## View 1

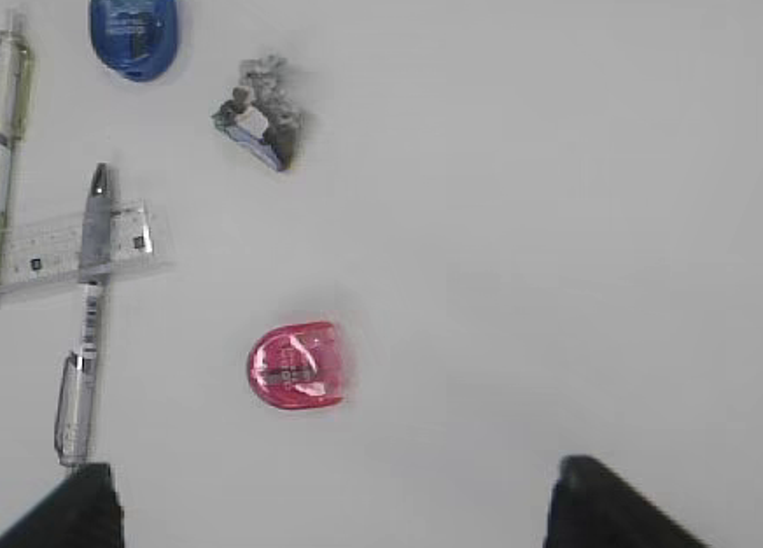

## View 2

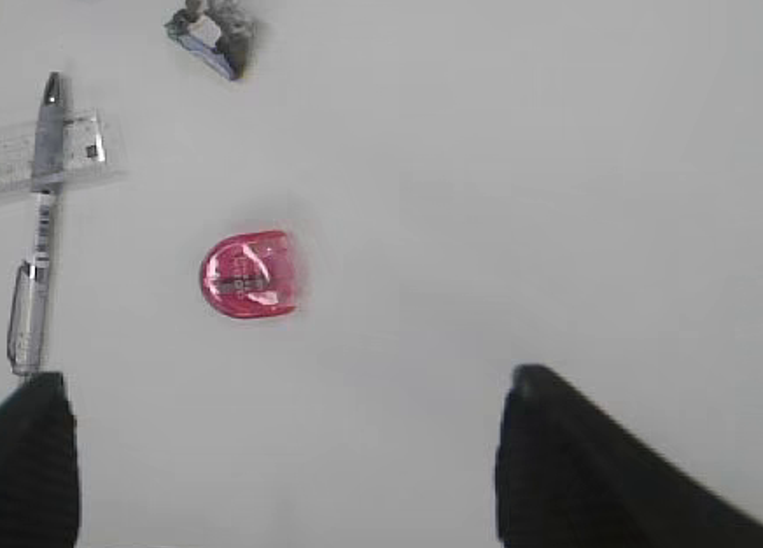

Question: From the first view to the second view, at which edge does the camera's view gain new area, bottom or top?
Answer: Bottom

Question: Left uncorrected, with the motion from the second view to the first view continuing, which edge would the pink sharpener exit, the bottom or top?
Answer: Bottom

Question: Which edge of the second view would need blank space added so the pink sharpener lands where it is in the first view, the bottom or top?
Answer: Top

